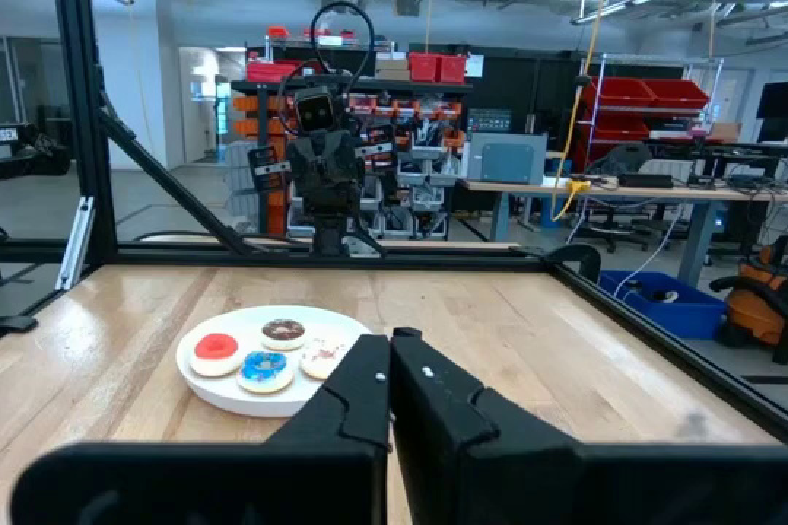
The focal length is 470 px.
> For the big blue donut seen at (x=266, y=363), give the up-or-down offset from the gripper's boresight in the wrist image. Reply in plain English.
In the gripper frame, the vertical correction needed to align with the big blue donut seen at (x=266, y=363) is 182 mm down.
> How much left-right adjustment before the fingers are lined up with the big blue donut seen at (x=266, y=363)? Reply in plain English.
Measured sideways from the fingers, the position of the big blue donut seen at (x=266, y=363) is 81 mm left.
> Tell the distance of the fingers tips to the white plate seen at (x=240, y=323). Reply in plain English.
The white plate seen at (x=240, y=323) lies roughly 428 mm from the fingertips.
